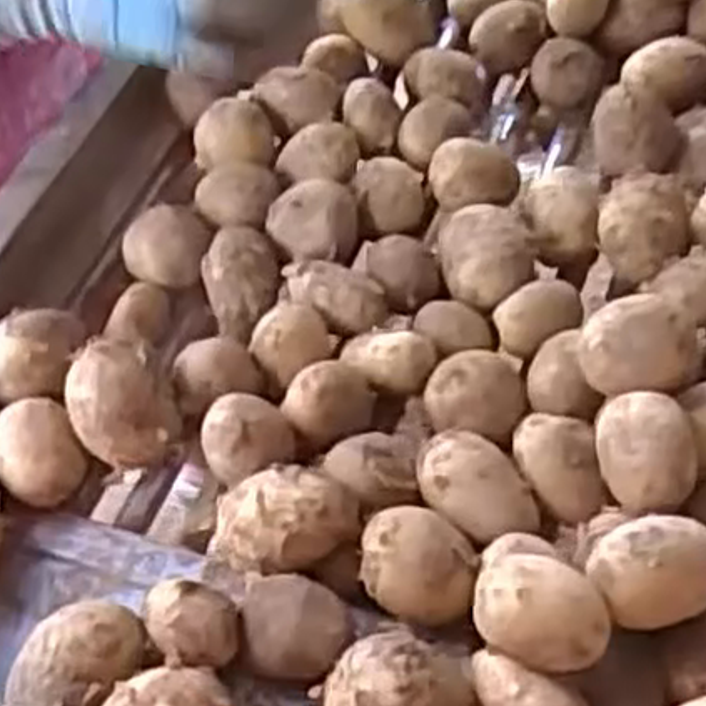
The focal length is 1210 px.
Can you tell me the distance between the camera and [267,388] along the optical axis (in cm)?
67.0

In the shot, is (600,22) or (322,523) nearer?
(322,523)

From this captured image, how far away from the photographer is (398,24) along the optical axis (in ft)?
2.64

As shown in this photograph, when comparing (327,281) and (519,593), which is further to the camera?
(327,281)

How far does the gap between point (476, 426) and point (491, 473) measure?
40mm

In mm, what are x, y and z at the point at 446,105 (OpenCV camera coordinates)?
(61, -159, 779)

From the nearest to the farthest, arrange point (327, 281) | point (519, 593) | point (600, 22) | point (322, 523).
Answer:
1. point (519, 593)
2. point (322, 523)
3. point (327, 281)
4. point (600, 22)

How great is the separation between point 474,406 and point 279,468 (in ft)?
0.35

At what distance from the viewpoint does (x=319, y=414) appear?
63.5cm

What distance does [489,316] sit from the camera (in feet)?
2.25

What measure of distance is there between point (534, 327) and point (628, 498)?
5.33 inches

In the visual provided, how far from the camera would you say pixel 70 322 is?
696 mm

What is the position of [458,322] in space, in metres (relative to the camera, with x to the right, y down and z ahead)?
(0.060, -0.017, 0.678)

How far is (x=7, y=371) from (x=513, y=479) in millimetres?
284

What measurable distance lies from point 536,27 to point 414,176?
0.15m

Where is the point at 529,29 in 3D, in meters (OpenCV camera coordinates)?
(0.120, -0.219, 0.812)

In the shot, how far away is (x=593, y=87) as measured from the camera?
798 mm

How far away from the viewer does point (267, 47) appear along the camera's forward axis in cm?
62.4

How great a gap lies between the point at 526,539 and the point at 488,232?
0.20 m

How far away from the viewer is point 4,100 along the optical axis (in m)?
0.90

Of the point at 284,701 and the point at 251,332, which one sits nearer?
the point at 284,701

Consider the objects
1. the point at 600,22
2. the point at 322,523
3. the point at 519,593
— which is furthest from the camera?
the point at 600,22

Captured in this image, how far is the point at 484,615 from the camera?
0.54 m
